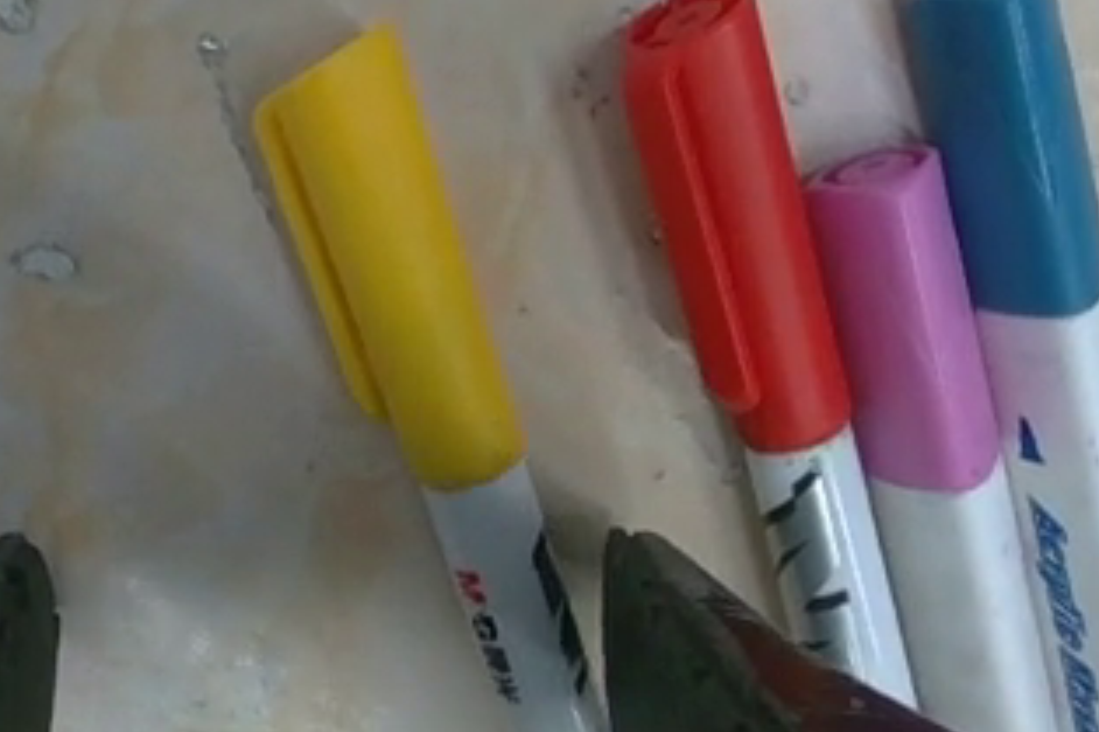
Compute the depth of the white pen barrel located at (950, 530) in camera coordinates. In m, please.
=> about 0.141 metres
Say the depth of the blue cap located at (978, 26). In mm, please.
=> about 127 millimetres
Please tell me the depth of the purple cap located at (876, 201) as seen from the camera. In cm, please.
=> about 13.2 centimetres
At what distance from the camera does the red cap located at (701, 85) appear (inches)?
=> about 5.0 inches
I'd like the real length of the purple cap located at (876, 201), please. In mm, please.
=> about 32 millimetres
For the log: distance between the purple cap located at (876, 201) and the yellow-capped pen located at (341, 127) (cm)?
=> about 4.7 centimetres
